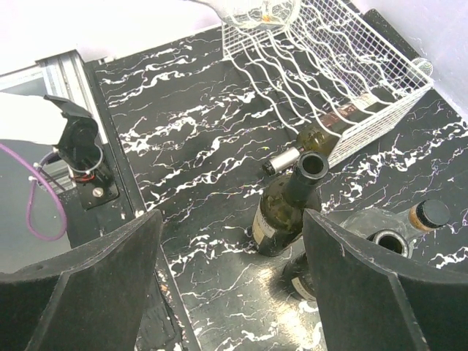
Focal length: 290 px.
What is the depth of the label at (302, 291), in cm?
40.8
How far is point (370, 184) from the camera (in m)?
0.566
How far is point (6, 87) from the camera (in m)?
0.648
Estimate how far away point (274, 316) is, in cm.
46.8
